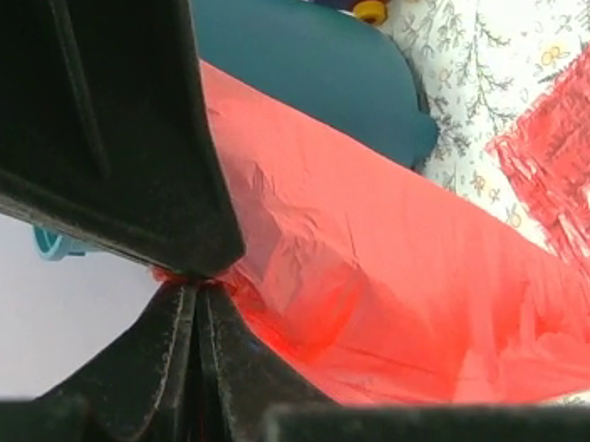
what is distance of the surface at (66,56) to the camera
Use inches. It's about 3.9 inches away.
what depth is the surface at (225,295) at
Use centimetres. Depth: 12.5 centimetres.
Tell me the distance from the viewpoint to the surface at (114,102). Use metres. I'd say 0.110 metres.
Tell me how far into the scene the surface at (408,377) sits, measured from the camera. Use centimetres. 18.6 centimetres or so.
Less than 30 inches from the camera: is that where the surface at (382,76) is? Yes.
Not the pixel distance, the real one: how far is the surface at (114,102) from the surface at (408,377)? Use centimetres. Approximately 11.6 centimetres.
